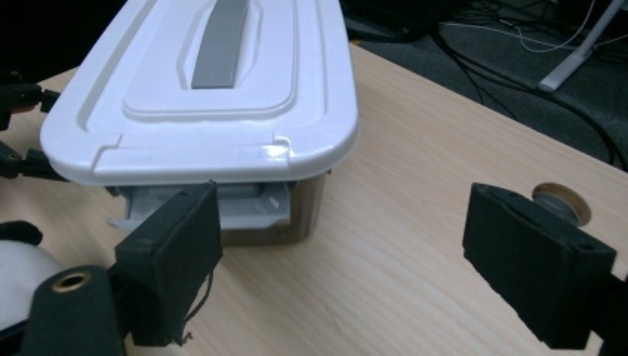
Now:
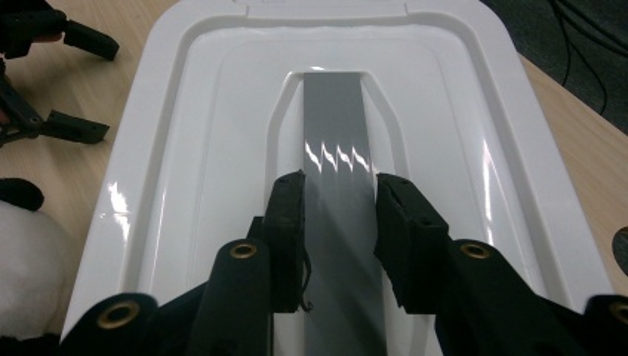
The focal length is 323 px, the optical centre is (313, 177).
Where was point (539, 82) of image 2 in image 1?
[447, 96]
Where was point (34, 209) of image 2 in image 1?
[35, 244]
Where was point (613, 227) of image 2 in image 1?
[528, 186]
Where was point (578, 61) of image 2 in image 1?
[488, 98]
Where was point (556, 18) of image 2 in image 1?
[461, 69]
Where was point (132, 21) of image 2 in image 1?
hidden
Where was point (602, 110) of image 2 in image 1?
hidden
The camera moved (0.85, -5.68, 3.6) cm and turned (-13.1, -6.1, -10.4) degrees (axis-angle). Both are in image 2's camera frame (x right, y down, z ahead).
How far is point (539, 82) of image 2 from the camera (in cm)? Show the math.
Match in image 1: (447, 96)
Lens distortion: small
Without the rotation = (447, 96) rotated by (13.1, 6.1, 10.4) degrees = (525, 38)
Shift in y = 38 − 82 = -44 px
Pixels from centre = 38 − 177 = -139 px
Depth = (focal length × move down − pixels from centre × move ahead) / shift = (323 × (-5.68) − (-139) × 3.6) / (-44) = (-1834.64 − (-500.4)) / (-44) = -1334.24 / (-44) = 30.3 cm
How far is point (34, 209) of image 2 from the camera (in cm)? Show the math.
Match in image 1: (35, 244)
Lens distortion: small
Without the rotation = (35, 244) rotated by (13.1, 6.1, 10.4) degrees = (90, 123)
Shift in y = 123 − 209 = -86 px
Pixels from centre = 123 − 177 = -54 px
Depth = (focal length × move down − pixels from centre × move ahead) / shift = (323 × (-5.68) − (-54) × 3.6) / (-86) = (-1834.64 − (-194.4)) / (-86) = -1640.24 / (-86) = 19.1 cm
